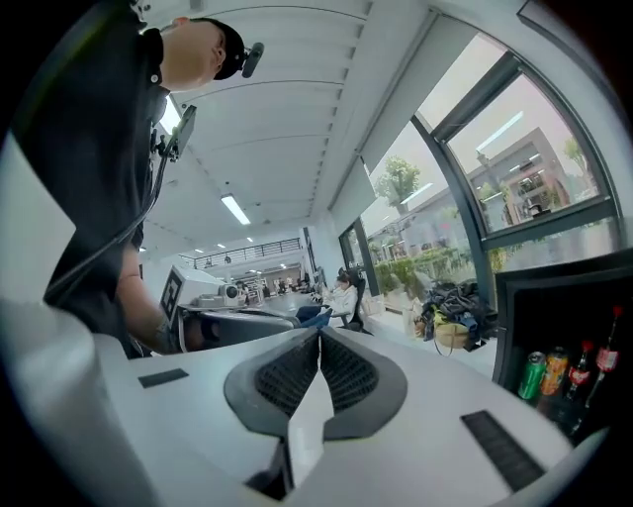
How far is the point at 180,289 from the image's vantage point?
135 mm

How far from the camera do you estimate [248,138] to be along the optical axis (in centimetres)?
148.2

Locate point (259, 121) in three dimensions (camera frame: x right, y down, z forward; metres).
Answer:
(-0.671, -1.506, 1.305)

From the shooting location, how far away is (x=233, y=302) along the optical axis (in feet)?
0.653

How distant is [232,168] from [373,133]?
6.478 feet

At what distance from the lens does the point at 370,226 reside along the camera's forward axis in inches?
82.37

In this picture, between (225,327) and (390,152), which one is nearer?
(225,327)

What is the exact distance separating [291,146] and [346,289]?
85.65 inches

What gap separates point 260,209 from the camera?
3.255m

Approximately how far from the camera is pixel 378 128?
126.2cm

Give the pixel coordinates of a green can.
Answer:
[532, 376]

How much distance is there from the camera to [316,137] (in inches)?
68.59

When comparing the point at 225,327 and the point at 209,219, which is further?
the point at 209,219

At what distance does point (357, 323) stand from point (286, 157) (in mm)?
2551

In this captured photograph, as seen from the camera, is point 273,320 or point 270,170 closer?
point 273,320

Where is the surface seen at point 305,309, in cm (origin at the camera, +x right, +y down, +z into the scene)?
(-22.5, 91.8, 238.3)

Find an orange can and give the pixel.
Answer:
[554, 371]

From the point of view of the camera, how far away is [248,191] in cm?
252.9

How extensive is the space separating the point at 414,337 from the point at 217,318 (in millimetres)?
1523
